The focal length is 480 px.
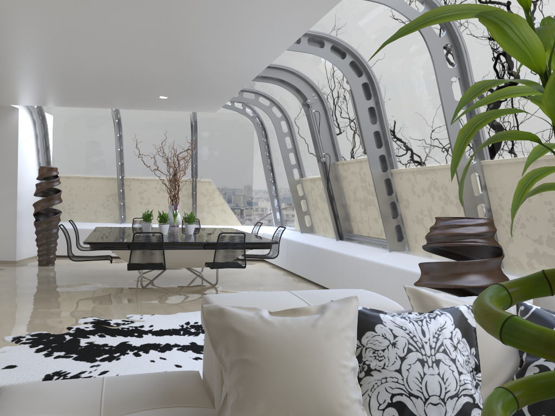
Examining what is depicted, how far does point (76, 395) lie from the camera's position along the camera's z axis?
2.01 m

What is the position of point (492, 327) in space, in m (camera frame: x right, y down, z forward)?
(0.15, 0.08, 0.33)

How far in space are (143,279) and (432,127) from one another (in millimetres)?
4992

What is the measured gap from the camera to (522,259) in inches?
167

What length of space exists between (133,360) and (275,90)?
5460 mm

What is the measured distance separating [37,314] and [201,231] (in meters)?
3.26

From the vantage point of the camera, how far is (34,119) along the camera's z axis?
9.61 metres

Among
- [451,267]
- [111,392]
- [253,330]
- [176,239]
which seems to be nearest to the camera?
[253,330]

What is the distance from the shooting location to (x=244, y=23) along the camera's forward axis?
14.1 ft

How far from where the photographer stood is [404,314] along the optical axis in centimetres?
194

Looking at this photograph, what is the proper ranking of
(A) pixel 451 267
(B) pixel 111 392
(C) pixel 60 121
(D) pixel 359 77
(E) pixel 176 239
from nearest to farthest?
(B) pixel 111 392, (A) pixel 451 267, (D) pixel 359 77, (E) pixel 176 239, (C) pixel 60 121

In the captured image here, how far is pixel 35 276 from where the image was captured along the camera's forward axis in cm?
768

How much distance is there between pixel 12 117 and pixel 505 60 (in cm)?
845

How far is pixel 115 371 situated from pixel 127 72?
3.96 metres

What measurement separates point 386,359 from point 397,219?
4.35m

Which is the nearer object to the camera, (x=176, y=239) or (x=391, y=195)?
(x=391, y=195)

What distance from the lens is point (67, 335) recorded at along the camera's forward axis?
4.48 meters

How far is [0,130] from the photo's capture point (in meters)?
8.92

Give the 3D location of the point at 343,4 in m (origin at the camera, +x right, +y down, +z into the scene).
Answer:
(0.64, -1.98, 4.67)

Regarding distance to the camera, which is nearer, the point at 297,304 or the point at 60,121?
the point at 297,304

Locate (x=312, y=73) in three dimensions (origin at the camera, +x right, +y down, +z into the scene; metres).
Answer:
(0.49, -1.90, 6.79)

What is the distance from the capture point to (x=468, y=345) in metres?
1.87

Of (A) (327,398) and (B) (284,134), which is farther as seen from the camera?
(B) (284,134)
